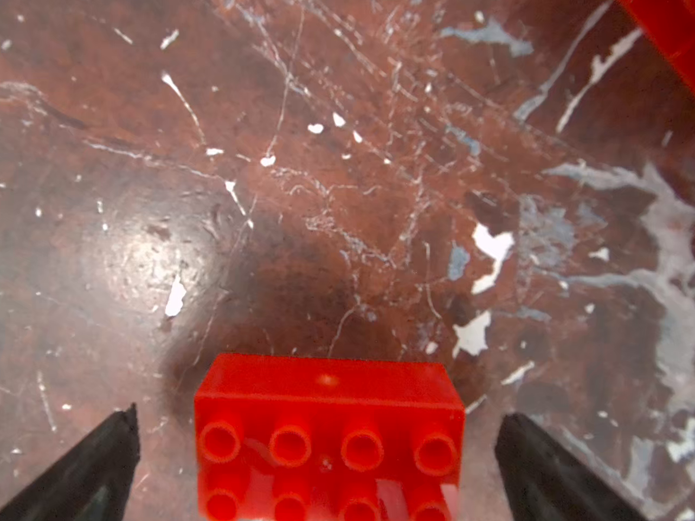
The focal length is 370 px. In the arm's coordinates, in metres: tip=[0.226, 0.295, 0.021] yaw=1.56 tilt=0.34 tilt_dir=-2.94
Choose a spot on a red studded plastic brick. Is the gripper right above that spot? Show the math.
Red studded plastic brick: at (332, 442)
Going straight down, the gripper lands at: (308, 430)
Gap right in the image ~ 0.006 m
Gap up in the image ~ 0.002 m
Image right, in the arm's axes = (cos(yaw), sin(yaw)) = (cos(1.56), sin(1.56)) = (0.011, 1.000)
Image up, in the arm's axes = (-sin(yaw), cos(yaw)) = (-1.000, 0.011)
Move = gap right * image right + gap up * image up = 0.006 * (0.011, 1.000) + 0.002 * (-1.000, 0.011) = (-0.002, 0.006) m
Goal = tip + move = (0.226, 0.295) + (-0.002, 0.006) = (0.224, 0.301) m
Distance to move = sqrt((-0.002)**2 + 0.006**2) = 0.006 m
Lined up (within 0.02 m)? 0.006 < 0.02, so yes
